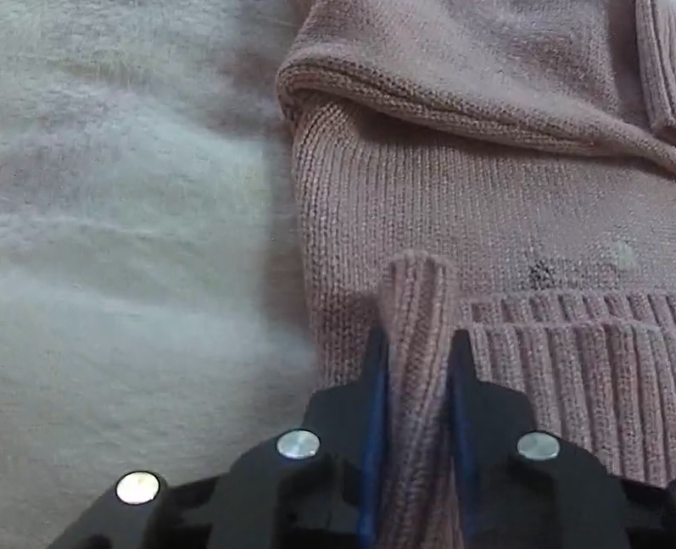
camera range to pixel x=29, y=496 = 10.1 centimeters.
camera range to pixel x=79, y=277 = 12.8 centimeters.
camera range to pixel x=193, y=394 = 12.0 centimeters.
